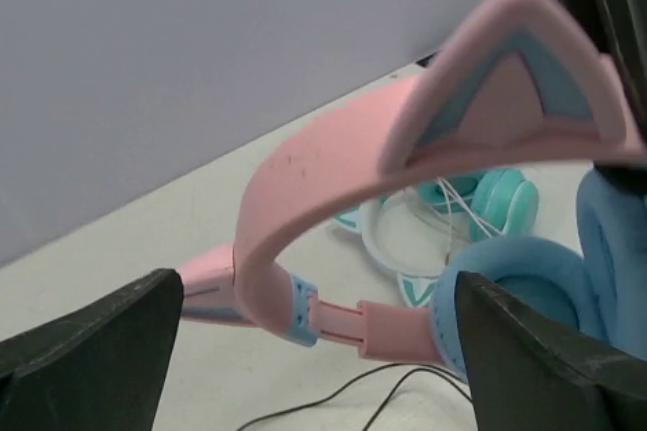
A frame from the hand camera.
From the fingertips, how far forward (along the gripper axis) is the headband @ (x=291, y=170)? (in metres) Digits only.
0.02
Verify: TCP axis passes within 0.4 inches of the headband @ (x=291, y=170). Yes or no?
No
